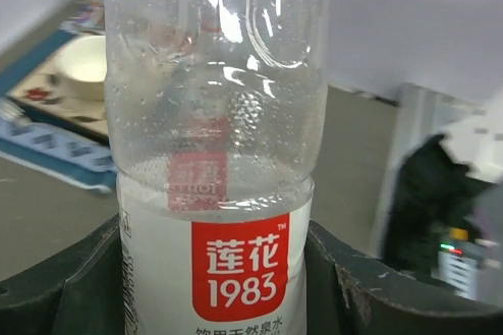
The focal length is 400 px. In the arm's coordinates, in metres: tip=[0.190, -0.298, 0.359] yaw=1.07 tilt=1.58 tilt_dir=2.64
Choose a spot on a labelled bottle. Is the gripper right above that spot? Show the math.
Labelled bottle: pixel (216, 125)
Going straight down, the gripper lands at: (212, 217)
Offset right in the image ≈ -0.003 m
Offset up in the image ≈ -0.023 m, ignoring height (the point only appears above the landing spot because of the viewpoint)
Image right, in the arm's axes = (cos(yaw), sin(yaw)) = (cos(1.07), sin(1.07)) = (0.480, 0.877)
Image up, in the arm's axes = (-sin(yaw), cos(yaw)) = (-0.877, 0.480)
Move = offset right · image right + offset up · image up = -0.003 · (0.480, 0.877) + (-0.023) · (-0.877, 0.480) = (0.019, -0.014) m
Goal = tip + move = (0.190, -0.298) + (0.019, -0.014) = (0.209, -0.312) m
Distance to move = √(0.019² + (-0.014)²) = 0.024 m
Lined up (within 0.02 m)? 0.024 ≥ 0.02, so no
